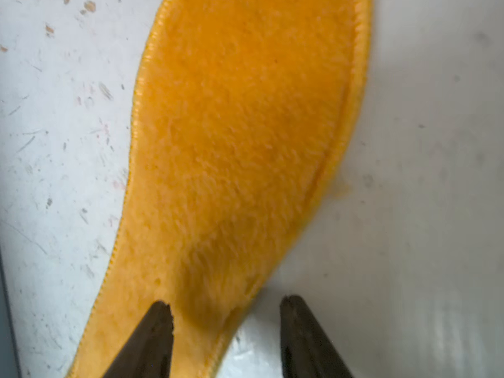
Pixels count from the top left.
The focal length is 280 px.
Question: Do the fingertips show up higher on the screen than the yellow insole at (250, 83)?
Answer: No.

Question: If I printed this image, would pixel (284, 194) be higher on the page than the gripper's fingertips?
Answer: Yes.

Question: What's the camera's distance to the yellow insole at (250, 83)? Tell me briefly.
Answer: 9.6 centimeters, roughly.

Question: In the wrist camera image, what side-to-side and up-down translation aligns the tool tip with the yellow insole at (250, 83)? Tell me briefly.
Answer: Adjust 0.9 centimeters right and 6.7 centimeters up.

